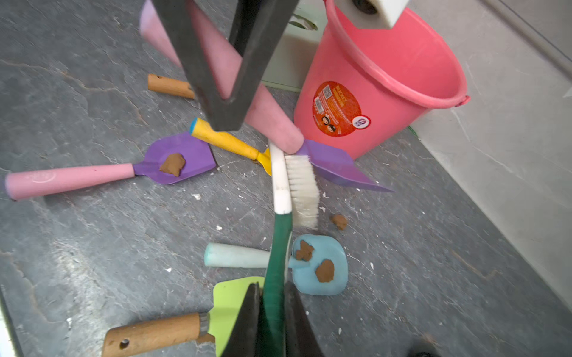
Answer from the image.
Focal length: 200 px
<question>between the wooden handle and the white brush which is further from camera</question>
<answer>The wooden handle</answer>
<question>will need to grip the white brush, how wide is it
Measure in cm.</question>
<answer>1.6 cm</answer>
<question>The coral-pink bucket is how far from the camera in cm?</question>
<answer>20.2 cm</answer>
